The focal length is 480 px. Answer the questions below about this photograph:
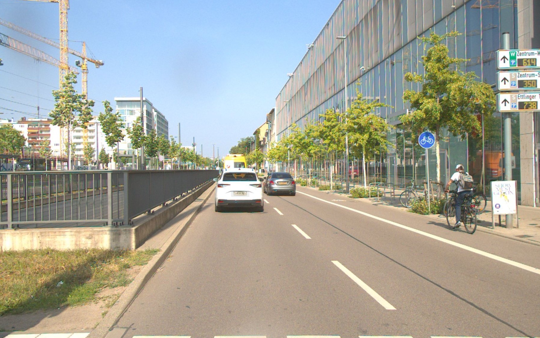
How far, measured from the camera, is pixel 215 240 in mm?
11582

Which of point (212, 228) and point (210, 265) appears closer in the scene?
point (210, 265)

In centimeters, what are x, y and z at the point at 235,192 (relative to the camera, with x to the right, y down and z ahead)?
(-120, 80, 1703)

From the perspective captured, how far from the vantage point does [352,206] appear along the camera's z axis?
76.0 ft

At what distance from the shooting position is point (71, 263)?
7953 millimetres

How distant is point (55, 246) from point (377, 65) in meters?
32.4

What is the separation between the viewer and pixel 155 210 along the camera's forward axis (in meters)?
12.0

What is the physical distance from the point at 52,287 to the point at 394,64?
30730mm

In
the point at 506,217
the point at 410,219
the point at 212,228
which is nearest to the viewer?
the point at 212,228

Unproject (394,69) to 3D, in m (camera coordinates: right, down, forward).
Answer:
(8.73, -6.63, 33.57)

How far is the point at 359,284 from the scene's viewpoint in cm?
704

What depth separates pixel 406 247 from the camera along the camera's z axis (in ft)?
35.0

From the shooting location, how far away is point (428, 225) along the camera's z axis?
593 inches

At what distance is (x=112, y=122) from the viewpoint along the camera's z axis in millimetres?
36410

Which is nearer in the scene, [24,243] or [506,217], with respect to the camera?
[24,243]

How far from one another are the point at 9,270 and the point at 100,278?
5.34 feet

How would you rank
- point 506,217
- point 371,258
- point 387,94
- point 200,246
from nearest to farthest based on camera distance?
1. point 371,258
2. point 200,246
3. point 506,217
4. point 387,94

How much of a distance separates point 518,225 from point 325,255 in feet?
25.0

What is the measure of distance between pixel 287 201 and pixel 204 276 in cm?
1915

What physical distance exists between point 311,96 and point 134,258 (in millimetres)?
58974

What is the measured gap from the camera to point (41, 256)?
27.4 ft

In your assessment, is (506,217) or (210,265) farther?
(506,217)

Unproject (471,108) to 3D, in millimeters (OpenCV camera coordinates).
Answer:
(7767, -2244, 18527)
